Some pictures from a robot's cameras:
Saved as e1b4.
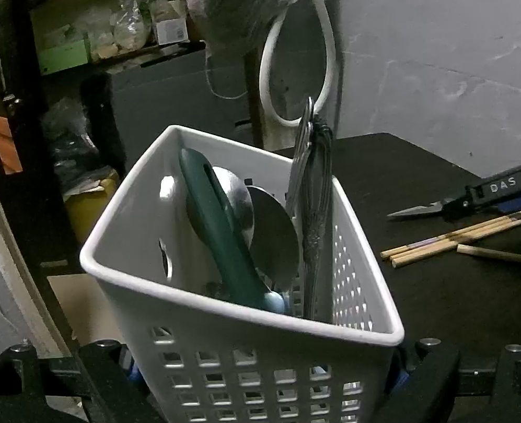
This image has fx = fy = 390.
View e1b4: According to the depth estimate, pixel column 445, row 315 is 11 in from the camera.
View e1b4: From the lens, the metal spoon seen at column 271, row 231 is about 7 in away.
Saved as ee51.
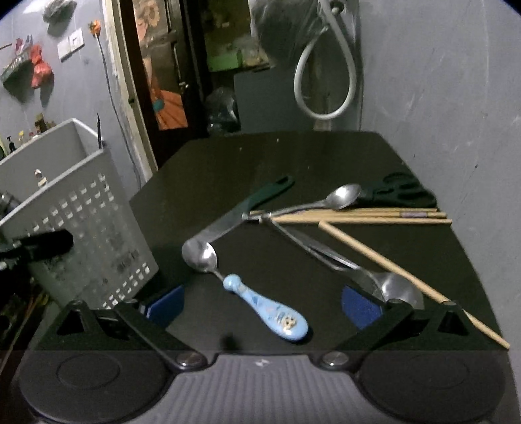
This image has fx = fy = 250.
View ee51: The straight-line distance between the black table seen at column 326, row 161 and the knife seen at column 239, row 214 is 8 in.
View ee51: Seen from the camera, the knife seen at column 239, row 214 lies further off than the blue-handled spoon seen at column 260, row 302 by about 5 in.
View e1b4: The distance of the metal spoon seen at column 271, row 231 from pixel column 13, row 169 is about 65 in.
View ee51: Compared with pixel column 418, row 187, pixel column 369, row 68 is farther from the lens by 8 in.
